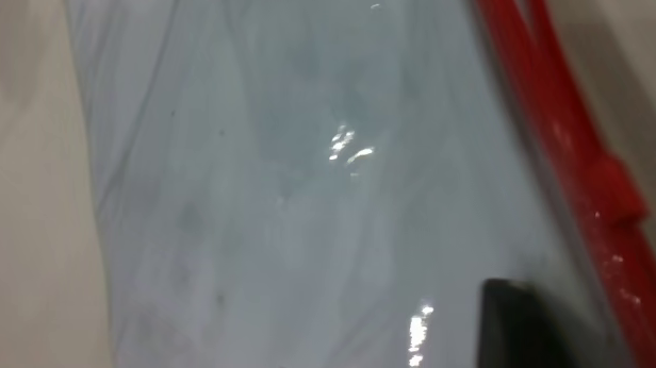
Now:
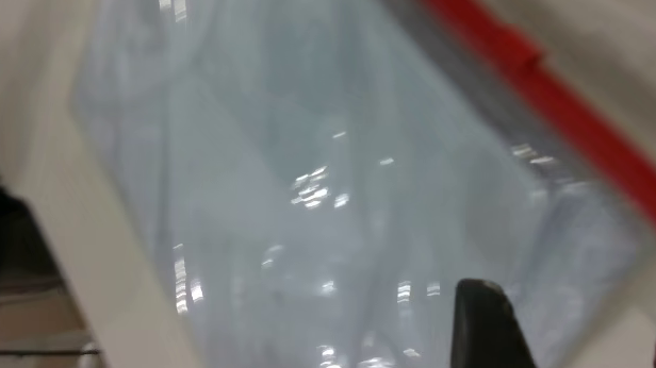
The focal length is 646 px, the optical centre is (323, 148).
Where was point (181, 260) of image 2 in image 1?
out of view
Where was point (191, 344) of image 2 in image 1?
out of view
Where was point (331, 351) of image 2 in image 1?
out of view
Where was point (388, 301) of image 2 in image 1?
out of view
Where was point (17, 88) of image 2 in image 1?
out of view
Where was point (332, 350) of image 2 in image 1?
out of view
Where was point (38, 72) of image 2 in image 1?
out of view
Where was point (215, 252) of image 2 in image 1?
out of view
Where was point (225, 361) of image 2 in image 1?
out of view
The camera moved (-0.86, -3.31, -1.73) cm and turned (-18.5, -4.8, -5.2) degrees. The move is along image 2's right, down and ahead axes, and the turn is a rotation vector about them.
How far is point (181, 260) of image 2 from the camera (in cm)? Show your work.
Match in image 1: out of view, so can't triangulate
Estimated depth ≈ 34.2 cm
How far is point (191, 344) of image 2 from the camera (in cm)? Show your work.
Match in image 1: out of view, so can't triangulate
Estimated depth ≈ 33.8 cm
